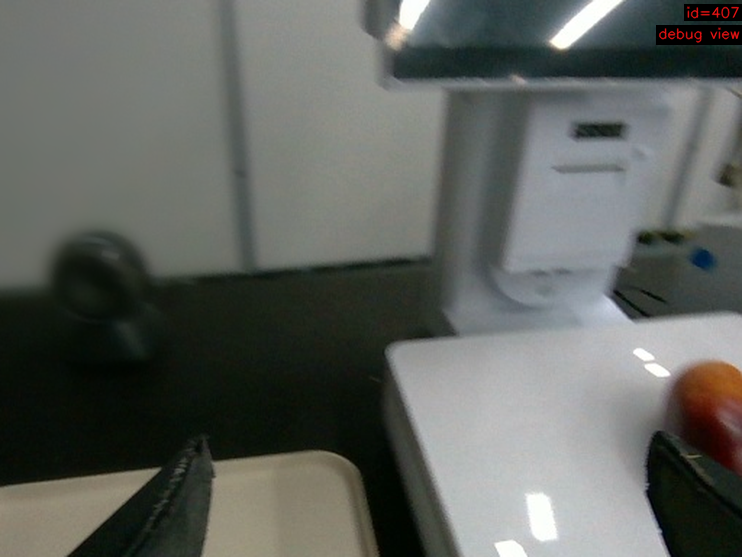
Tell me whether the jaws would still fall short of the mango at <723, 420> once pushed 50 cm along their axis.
No.
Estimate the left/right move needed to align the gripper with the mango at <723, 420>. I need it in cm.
20.3 cm to the right.
